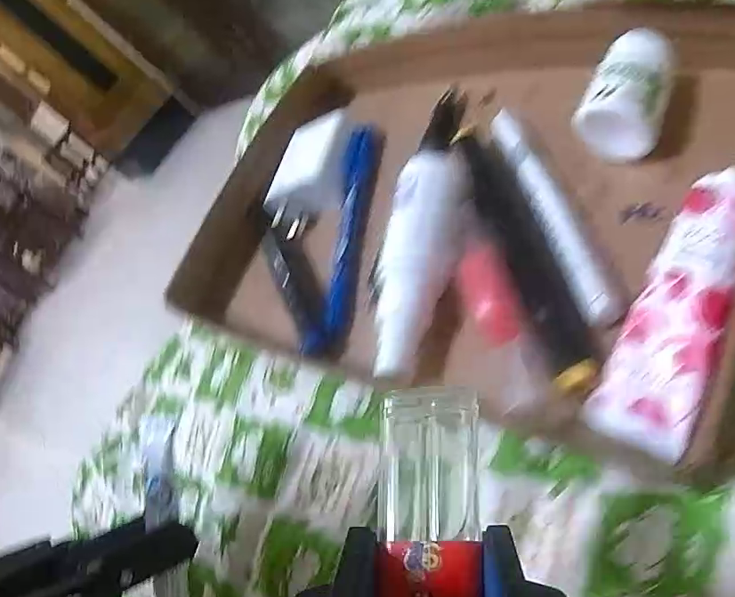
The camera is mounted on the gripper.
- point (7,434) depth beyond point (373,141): 1941 mm
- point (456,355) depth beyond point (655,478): 66 mm
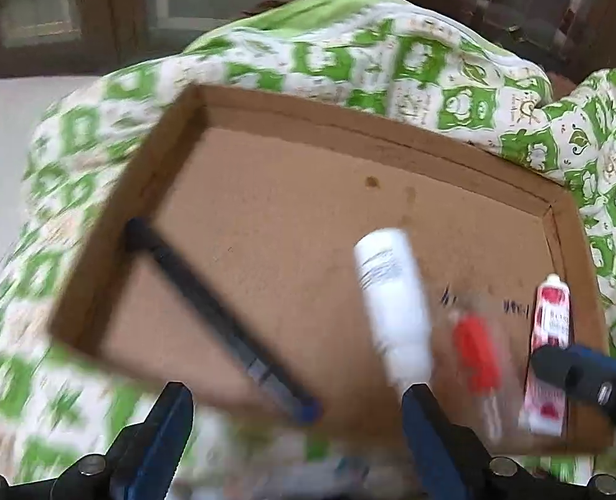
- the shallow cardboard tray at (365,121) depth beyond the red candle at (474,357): 72 mm
